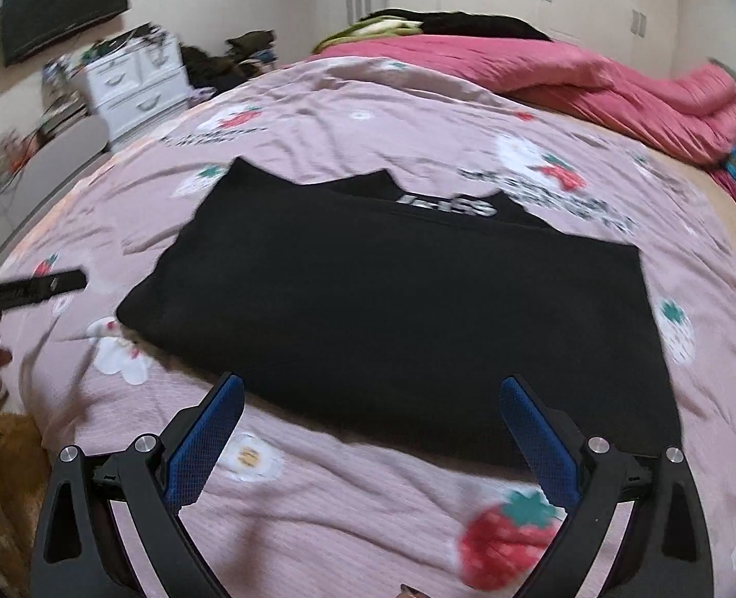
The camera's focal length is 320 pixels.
Give me the depth of the black garment at pixel 401,306.
A) 319 mm
B) 475 mm
C) 214 mm
C) 214 mm
Calculate the distance from the surface at 441,245 to the pink strawberry-print bedspread at pixel 349,513.
A) 148 mm
B) 291 mm
C) 105 mm
D) 207 mm
D) 207 mm
Give the depth of the surface at 123,440 relative to the camera.
A) 264 mm
B) 150 mm
B) 150 mm
Of the pink strawberry-print bedspread at pixel 349,513 and the crumpled pink duvet at pixel 607,89, is the latter farther from the camera?
A) No
B) Yes
B) Yes
